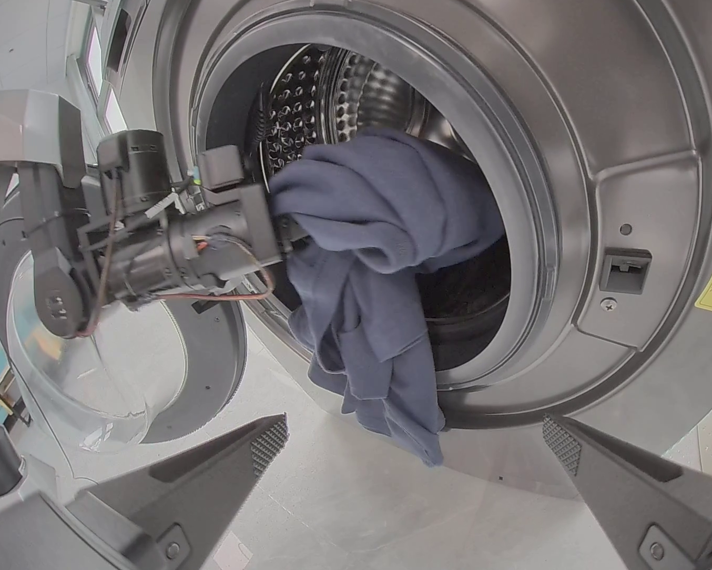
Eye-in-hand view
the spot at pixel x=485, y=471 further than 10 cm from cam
Yes.
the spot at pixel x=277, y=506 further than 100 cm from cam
No.
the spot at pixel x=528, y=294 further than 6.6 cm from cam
Yes.
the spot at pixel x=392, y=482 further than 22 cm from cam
Yes.
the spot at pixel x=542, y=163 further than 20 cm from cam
No.
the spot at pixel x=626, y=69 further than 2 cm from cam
Yes.
